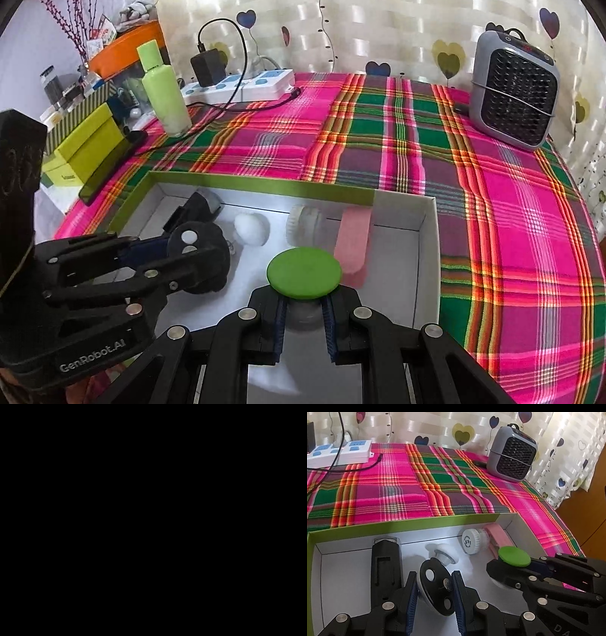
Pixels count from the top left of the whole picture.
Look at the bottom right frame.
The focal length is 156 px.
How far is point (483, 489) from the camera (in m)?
0.281
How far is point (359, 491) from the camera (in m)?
0.195
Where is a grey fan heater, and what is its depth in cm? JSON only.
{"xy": [511, 455], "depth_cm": 28.7}
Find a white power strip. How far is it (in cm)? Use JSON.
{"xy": [354, 455], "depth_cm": 23.3}
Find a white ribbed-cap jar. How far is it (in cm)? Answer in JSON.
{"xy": [471, 540], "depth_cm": 15.6}
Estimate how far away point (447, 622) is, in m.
0.119
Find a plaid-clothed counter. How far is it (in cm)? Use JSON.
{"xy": [394, 486], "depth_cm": 22.2}
